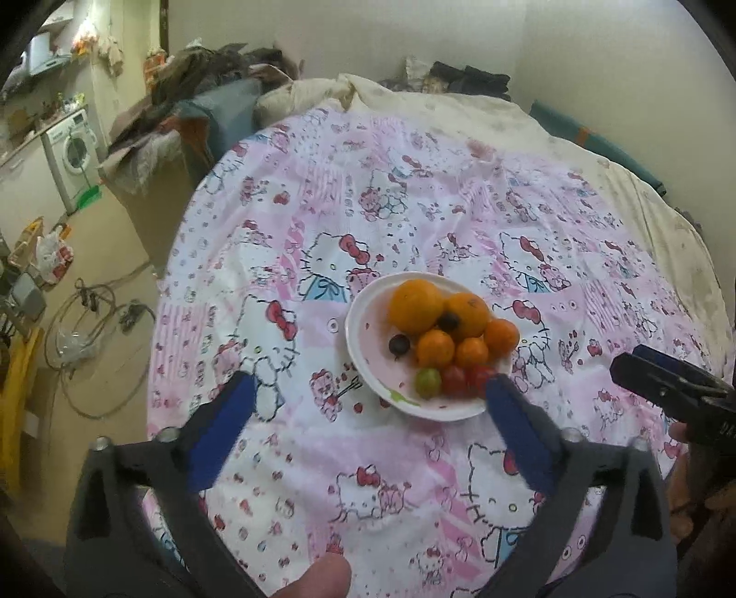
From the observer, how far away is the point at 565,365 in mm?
320

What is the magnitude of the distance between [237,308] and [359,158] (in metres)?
0.41

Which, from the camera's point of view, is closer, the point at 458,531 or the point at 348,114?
the point at 458,531

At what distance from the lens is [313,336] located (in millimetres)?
300

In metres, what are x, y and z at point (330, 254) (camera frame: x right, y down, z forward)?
(-0.053, -0.056, 0.383)

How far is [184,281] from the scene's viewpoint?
324 millimetres

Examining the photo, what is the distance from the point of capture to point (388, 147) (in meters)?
0.60

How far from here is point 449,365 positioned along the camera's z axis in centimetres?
28.9

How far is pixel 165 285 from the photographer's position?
0.30 m

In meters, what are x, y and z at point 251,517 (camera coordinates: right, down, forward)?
(-0.098, 0.183, 0.165)

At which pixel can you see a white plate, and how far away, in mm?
[364,364], 276 mm

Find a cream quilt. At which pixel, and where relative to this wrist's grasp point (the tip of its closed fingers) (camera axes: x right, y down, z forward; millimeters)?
(460, 106), offset (419, -904, 917)

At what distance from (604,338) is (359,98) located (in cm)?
94.9

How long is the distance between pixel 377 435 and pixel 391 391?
0.152 feet

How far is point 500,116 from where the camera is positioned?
3.302 ft

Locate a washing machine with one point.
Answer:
[74, 152]

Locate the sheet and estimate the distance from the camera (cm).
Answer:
[414, 207], 47.6 cm

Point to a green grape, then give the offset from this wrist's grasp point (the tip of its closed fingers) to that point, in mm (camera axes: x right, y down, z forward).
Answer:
(428, 382), offset (60, 53, 143)

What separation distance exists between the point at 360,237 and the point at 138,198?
0.62 meters

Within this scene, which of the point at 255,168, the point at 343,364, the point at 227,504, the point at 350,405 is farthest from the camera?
the point at 255,168

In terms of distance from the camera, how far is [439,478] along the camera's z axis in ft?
0.73

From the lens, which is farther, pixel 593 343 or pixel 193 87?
pixel 193 87
